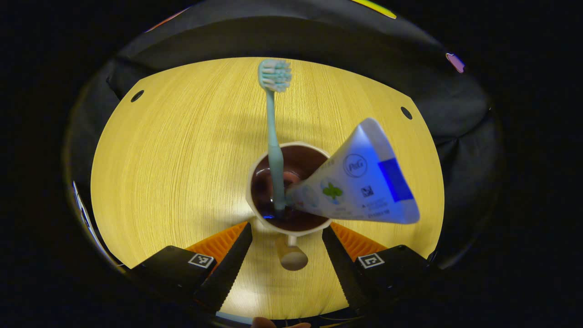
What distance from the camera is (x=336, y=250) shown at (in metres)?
0.100

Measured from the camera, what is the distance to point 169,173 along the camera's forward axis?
0.183m

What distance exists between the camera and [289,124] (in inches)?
9.72

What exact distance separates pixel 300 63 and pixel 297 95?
0.158 meters

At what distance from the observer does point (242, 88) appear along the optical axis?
254 millimetres

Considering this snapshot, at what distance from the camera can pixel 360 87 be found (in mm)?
318

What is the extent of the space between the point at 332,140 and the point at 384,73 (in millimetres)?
347

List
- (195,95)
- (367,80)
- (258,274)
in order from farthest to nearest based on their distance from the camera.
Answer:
(367,80) > (195,95) > (258,274)

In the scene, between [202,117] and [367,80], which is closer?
[202,117]

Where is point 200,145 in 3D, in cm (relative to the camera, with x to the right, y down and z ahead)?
(-15.1, -4.2, 20.8)

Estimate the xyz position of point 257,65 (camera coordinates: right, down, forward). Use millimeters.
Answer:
(-85, -298, 282)

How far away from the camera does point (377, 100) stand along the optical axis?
318 millimetres

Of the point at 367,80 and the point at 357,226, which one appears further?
the point at 367,80

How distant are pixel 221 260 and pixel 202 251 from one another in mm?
21

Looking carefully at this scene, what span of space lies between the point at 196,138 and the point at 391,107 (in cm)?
50.3

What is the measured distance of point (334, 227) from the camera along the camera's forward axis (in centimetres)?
13.1

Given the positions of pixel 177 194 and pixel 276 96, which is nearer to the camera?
pixel 177 194

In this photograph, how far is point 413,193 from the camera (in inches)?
10.19

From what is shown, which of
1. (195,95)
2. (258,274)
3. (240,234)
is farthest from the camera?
(195,95)

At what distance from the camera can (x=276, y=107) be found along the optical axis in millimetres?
253

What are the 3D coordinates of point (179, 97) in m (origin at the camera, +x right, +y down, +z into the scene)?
(-0.253, -0.180, 0.222)

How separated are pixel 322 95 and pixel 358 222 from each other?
0.302m

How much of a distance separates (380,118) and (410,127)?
0.471 ft
